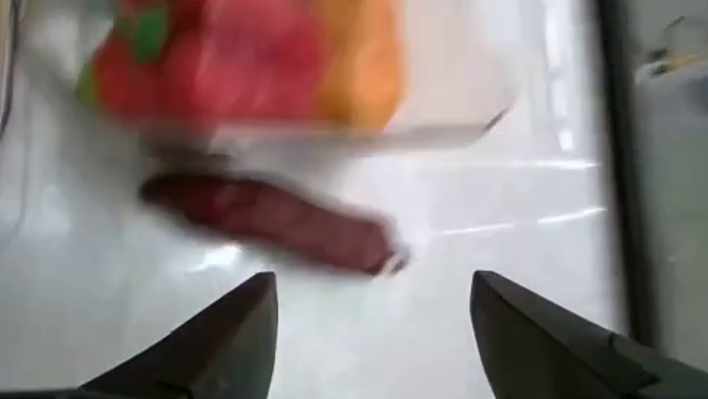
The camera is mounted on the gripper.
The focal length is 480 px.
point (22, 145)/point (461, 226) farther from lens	point (461, 226)
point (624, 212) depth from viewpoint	41 cm
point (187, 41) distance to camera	15 cm
